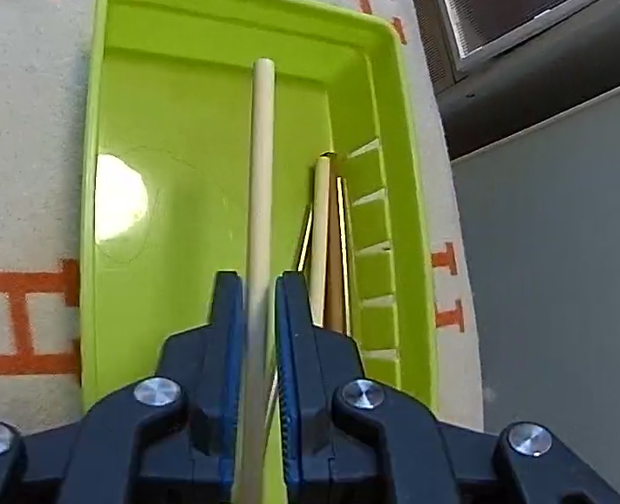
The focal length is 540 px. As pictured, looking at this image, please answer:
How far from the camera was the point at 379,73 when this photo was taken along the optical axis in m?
0.206

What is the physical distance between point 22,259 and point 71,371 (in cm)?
4.1

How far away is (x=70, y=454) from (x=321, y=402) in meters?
0.040

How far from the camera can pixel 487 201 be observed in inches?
25.53

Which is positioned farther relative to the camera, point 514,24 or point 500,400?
point 500,400

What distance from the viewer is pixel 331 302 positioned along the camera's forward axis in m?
0.211

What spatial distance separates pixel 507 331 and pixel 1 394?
1.913 feet

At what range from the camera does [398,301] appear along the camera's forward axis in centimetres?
19.7

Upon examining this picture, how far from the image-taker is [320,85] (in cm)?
22.8

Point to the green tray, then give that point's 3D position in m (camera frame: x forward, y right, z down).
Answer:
(125, 52), at (0.186, -0.070, -0.075)

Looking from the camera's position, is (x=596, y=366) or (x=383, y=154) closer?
(x=383, y=154)

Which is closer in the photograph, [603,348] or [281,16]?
[281,16]

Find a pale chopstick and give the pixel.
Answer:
[262, 174]

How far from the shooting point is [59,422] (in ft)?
0.532

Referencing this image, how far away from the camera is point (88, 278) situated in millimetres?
131

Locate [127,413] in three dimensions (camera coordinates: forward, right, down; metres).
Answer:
(0.077, -0.027, 0.026)

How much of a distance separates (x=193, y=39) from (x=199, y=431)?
0.503 feet

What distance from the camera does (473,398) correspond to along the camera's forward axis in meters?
0.259

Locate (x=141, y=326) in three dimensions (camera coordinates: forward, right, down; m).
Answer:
(0.178, -0.057, 0.027)
